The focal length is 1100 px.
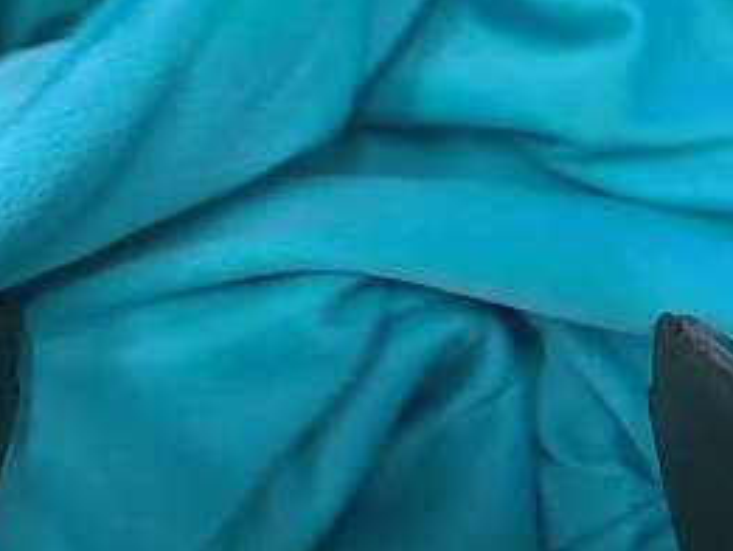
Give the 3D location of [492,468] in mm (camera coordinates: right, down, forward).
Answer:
(19, 29, 169)

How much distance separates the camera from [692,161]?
164 millimetres

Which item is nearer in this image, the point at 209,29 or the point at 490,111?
the point at 209,29

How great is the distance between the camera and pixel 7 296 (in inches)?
5.81

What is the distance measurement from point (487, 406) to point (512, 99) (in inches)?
1.82

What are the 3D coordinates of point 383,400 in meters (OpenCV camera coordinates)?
(0.002, 0.017, 0.157)

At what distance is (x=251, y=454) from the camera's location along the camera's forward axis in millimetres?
156

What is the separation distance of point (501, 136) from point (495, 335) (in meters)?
0.031

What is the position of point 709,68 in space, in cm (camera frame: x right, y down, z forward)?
(5.1, -3.1, 16.2)

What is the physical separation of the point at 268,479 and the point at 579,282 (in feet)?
0.171

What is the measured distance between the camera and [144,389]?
0.155 m

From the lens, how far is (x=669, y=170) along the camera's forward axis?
16.4 centimetres

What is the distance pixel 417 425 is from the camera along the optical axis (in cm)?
16.5

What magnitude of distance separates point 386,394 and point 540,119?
0.047 m

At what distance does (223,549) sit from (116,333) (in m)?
0.036

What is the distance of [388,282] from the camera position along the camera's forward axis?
0.155m

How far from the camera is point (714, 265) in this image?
16.0 cm

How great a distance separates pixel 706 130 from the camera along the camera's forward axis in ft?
0.531

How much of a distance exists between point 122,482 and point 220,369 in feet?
0.073
